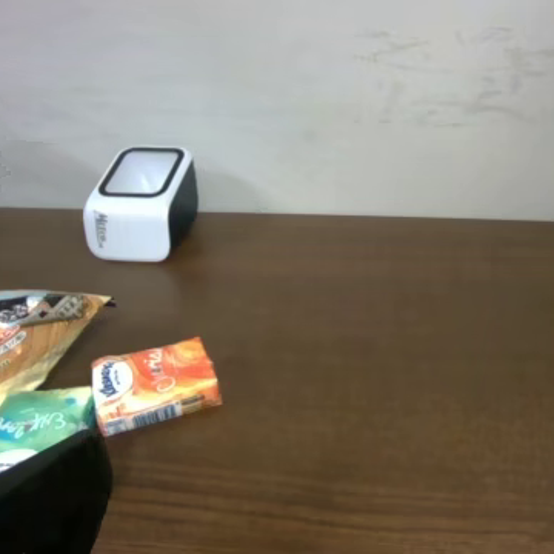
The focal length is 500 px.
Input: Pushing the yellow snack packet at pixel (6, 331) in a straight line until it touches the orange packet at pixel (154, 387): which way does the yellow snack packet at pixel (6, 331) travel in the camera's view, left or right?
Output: Right
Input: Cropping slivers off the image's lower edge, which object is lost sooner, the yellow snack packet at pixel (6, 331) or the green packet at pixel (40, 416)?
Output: The green packet
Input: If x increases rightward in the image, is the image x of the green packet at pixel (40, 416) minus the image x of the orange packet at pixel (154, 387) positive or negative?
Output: Negative
